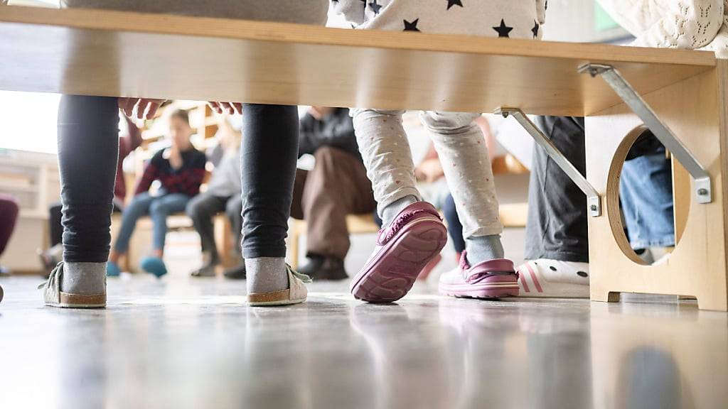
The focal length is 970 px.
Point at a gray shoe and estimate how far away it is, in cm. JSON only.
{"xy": [67, 297], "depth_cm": 144.2}
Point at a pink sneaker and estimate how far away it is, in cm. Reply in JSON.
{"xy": [400, 254], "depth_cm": 148.8}
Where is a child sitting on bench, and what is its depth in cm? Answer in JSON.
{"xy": [168, 198], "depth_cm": 454.5}
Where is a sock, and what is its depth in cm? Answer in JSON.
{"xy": [84, 279], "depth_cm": 144.9}
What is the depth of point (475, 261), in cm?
169.0
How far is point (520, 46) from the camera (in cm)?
130.3
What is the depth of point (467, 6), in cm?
149.1
